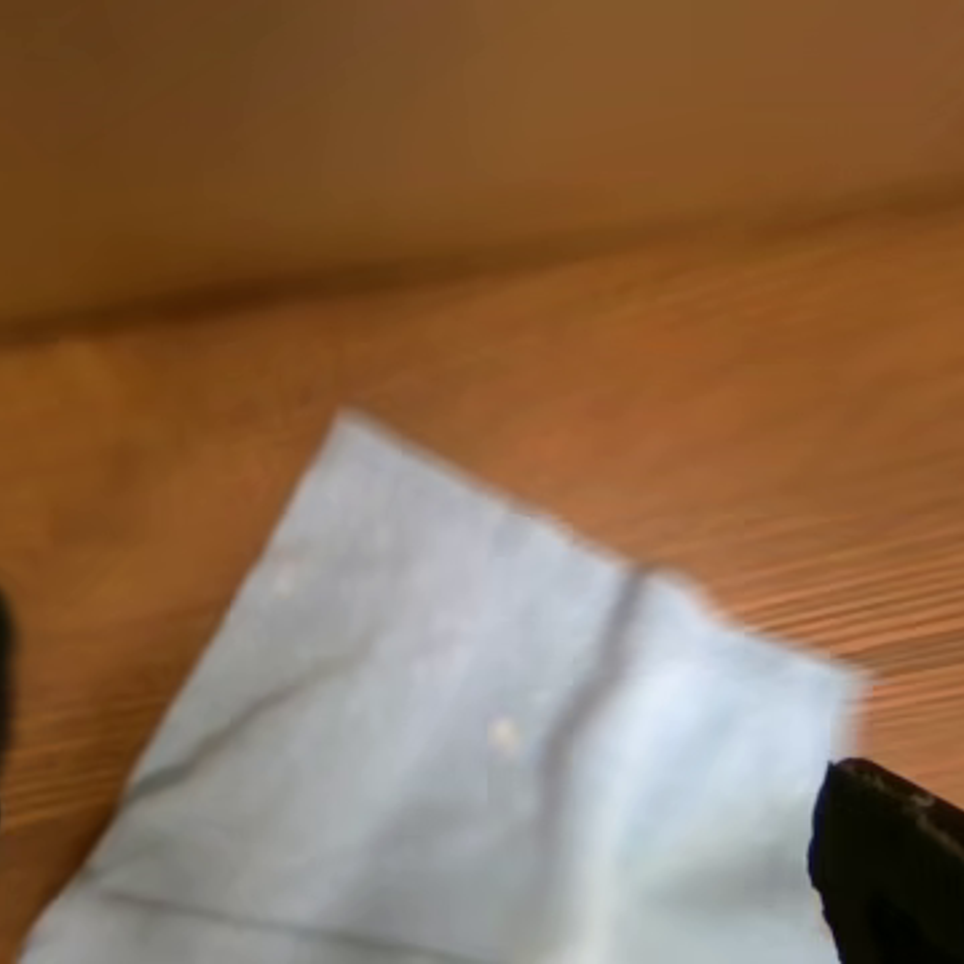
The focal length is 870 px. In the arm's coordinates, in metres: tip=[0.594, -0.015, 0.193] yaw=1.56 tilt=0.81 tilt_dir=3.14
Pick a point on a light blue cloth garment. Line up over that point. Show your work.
Light blue cloth garment: pixel (483, 767)
Going straight down, the gripper lands at: (399, 799)
Gap right in the picture ~ 0.027 m
Gap up in the picture ~ 0.010 m
Picture right, in the arm's axes = (cos(yaw), sin(yaw)) = (cos(1.56), sin(1.56)) = (0.011, 1.000)
Picture up, in the arm's axes = (-sin(yaw), cos(yaw)) = (-1.000, 0.011)
Move = gap right * picture right + gap up * picture up = 0.027 * (0.011, 1.000) + 0.010 * (-1.000, 0.011) = (-0.010, 0.027) m
New position = tip + move = (0.594, -0.015) + (-0.010, 0.027) = (0.584, 0.012) m
Distance to move = sqrt((-0.010)**2 + 0.027**2) = 0.029 m
Already lined up (within 0.02 m)? 0.029 >= 0.02, so no
